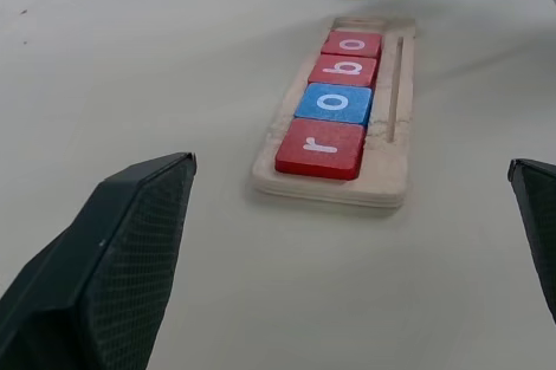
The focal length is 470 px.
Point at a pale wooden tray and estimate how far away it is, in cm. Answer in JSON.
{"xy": [380, 187], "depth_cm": 16.8}
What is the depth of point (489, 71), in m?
0.254
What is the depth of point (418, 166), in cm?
19.5
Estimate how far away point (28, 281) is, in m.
0.059
